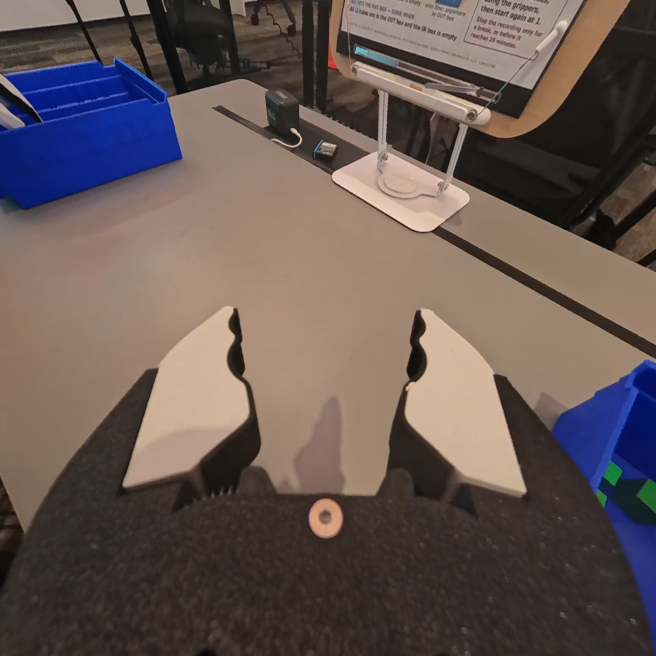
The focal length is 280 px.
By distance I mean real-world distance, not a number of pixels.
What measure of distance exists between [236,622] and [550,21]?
0.47 metres

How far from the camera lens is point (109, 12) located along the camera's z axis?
3.40 m

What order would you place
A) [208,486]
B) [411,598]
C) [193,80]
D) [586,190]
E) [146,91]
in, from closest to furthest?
[411,598]
[208,486]
[146,91]
[586,190]
[193,80]

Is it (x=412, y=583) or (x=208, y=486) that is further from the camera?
(x=208, y=486)

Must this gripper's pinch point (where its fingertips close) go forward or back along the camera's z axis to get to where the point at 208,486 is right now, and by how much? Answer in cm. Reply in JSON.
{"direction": "back", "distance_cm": 8.0}

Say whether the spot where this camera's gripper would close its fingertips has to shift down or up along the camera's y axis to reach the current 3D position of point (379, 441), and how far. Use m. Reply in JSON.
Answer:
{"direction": "down", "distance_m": 0.123}

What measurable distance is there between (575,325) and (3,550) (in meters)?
0.67

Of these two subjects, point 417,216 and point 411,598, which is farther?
point 417,216

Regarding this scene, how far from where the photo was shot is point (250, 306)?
14.03 inches

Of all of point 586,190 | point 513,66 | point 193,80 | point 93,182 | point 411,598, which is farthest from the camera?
point 193,80

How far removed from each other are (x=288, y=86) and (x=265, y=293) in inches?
129.54

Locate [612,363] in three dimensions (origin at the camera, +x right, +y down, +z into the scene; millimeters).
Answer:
(347, 44, 336)

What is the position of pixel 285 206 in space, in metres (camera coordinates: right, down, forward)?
(-0.073, -0.208, 0.471)

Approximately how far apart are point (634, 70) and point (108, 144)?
3.973ft

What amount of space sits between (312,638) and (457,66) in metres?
0.48

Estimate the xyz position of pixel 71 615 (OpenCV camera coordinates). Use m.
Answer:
(-0.037, 0.041, 0.039)

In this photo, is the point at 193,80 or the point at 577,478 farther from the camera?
the point at 193,80

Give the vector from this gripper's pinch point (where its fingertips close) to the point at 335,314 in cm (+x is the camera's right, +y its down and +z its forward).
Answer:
(1.0, -0.8, 21.3)

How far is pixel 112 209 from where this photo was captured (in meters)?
0.44

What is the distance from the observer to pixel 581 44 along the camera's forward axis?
0.871 ft

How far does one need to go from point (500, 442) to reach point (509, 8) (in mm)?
434

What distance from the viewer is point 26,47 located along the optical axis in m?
2.91

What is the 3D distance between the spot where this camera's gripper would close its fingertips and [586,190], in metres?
1.23

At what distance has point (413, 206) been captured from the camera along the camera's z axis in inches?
19.05

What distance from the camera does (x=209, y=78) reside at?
224.3 cm

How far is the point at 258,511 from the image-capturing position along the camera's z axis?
0.05 meters

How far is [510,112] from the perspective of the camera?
320 millimetres
